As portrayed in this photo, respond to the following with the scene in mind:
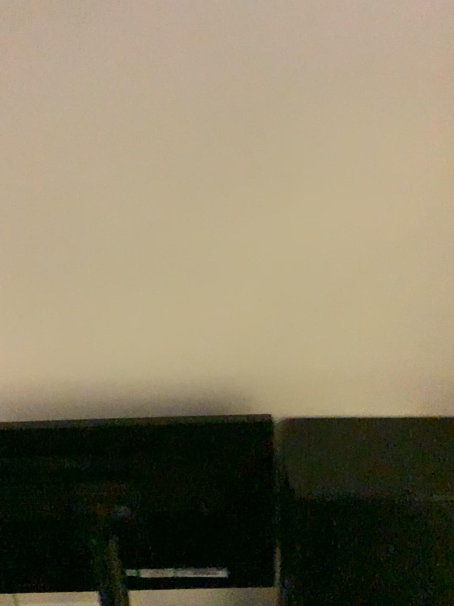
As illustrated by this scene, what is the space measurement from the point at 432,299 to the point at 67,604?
3.16ft

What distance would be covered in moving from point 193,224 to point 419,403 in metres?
0.49

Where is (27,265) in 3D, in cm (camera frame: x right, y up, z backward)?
(-32, 6, -107)

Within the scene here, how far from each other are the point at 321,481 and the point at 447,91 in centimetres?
66

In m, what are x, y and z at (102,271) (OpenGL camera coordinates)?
(-0.20, 0.05, -1.07)

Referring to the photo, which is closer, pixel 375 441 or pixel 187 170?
pixel 187 170

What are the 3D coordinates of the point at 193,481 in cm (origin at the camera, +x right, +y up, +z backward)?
(-5, -29, -109)

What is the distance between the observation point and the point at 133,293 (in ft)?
3.56

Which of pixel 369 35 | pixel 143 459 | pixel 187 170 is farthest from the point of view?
pixel 143 459

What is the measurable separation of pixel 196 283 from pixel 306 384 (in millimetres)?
260

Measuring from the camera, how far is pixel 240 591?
1.27m

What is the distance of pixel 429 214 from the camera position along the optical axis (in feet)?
3.33

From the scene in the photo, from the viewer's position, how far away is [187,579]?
1.20 m

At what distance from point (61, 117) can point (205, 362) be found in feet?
1.48

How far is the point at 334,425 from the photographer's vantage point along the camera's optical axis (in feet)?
3.78

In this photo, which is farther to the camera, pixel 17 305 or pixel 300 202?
pixel 17 305

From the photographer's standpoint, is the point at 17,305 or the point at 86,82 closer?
the point at 86,82

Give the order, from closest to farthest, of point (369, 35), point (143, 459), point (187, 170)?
point (369, 35)
point (187, 170)
point (143, 459)

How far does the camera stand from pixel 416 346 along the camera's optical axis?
1102mm

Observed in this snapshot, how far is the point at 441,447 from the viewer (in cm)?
114

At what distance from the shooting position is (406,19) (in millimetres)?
909

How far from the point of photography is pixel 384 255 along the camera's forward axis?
3.42 ft

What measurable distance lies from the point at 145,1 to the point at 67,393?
64cm
